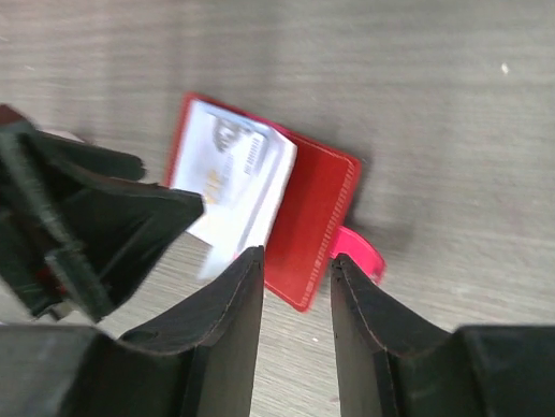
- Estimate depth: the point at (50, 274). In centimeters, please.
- The point at (50, 274) sits about 18.9 cm away.
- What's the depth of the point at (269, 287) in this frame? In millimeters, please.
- Somewhere near 288 mm.
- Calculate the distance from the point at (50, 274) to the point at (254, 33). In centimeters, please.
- Roughly 19.9 cm in a straight line.
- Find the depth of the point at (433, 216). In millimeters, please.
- 240 mm from the camera.
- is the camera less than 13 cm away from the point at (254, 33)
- No.
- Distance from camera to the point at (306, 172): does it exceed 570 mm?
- No.
